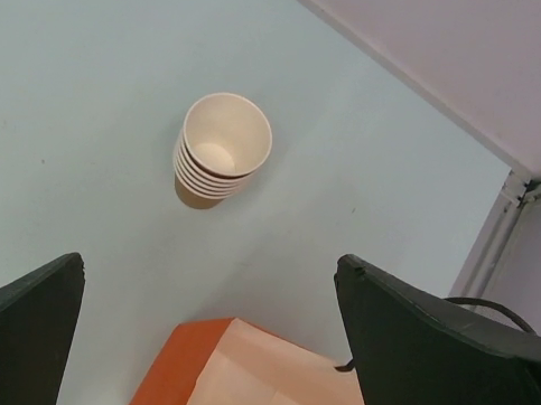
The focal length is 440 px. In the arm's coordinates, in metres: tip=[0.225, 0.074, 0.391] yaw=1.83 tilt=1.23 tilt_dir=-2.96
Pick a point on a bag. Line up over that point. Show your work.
Bag: pixel (233, 399)
Spot straight below the gripper: (142, 331)
Gap right in the picture ~ 0.104 m
Gap up in the picture ~ -0.074 m
Picture right, in the arm's axes = (cos(yaw), sin(yaw)) = (cos(1.83), sin(1.83)) = (-0.256, 0.967)
Picture up, in the arm's axes = (-sin(yaw), cos(yaw)) = (-0.967, -0.256)
Move = gap right * picture right + gap up * picture up = 0.104 * (-0.256, 0.967) + (-0.074) * (-0.967, -0.256) = (0.045, 0.120) m
New position = tip + move = (0.225, 0.074) + (0.045, 0.120) = (0.270, 0.194) m
Distance to move = sqrt(0.045**2 + 0.120**2) = 0.128 m
Lined up before moving (within 0.02 m)? 0.128 >= 0.02, so no
